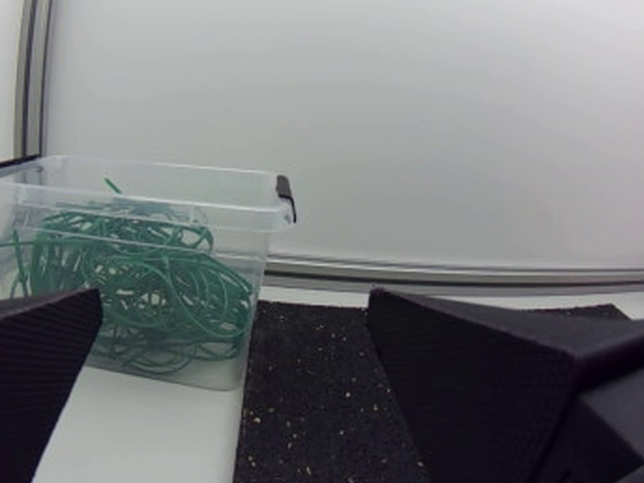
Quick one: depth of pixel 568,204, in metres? Pixel 568,204 sits about 0.69 metres away.
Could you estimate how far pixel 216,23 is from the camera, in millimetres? The depth is 540 millimetres.
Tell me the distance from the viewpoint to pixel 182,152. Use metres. About 0.59 metres from the camera.
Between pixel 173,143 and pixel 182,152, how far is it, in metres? 0.02 metres
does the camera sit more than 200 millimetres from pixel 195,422 Yes
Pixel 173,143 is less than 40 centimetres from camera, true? No
